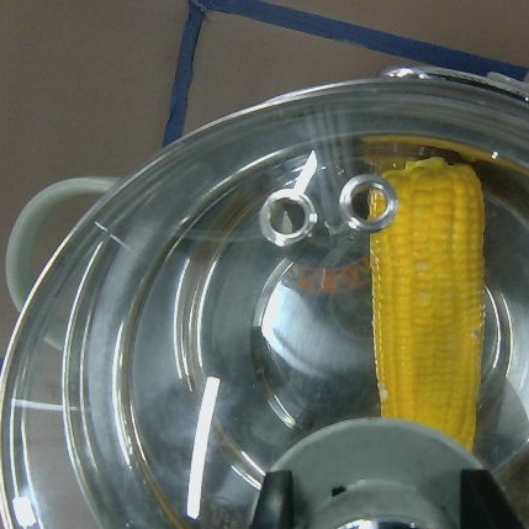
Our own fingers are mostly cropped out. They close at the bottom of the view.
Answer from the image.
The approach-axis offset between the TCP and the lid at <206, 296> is 0.112 m.
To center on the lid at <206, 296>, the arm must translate left.
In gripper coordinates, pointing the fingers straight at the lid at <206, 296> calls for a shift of 0.072 m left and 0.048 m up.
